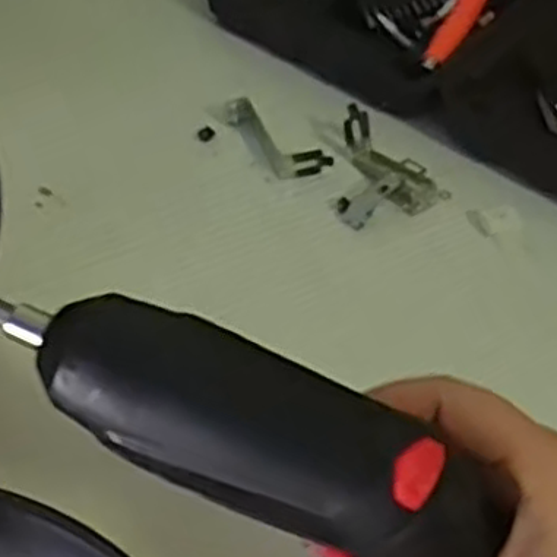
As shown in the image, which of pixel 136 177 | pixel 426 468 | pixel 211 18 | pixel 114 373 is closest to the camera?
pixel 426 468

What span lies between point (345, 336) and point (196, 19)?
0.244 m

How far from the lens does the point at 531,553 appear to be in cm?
23.2

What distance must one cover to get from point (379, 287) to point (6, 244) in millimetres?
183

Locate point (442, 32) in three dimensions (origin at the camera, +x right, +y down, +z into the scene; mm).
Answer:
(96, -141, 547)

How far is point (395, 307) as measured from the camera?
44.2 centimetres

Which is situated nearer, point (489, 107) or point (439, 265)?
point (439, 265)

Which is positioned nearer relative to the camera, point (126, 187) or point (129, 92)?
point (126, 187)

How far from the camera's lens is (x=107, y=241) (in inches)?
18.54

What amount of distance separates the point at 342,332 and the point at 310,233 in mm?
60

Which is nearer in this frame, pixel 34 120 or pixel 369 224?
pixel 369 224

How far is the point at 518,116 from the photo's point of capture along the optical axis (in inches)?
20.14

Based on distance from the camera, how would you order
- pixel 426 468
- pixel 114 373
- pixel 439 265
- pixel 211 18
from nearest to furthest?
1. pixel 426 468
2. pixel 114 373
3. pixel 439 265
4. pixel 211 18

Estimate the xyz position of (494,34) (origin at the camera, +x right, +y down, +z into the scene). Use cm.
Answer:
(12.6, -14.0, 54.2)

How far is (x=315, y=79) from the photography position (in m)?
0.540

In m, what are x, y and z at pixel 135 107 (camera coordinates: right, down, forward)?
(-0.080, -0.094, 0.531)

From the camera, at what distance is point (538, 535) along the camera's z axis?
23.2cm

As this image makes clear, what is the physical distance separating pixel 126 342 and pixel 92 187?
0.266m

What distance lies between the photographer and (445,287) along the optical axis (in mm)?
443

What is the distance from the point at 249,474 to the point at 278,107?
345 mm

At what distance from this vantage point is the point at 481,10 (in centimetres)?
57.0

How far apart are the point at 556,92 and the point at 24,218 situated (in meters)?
0.304

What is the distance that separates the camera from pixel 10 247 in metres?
0.455
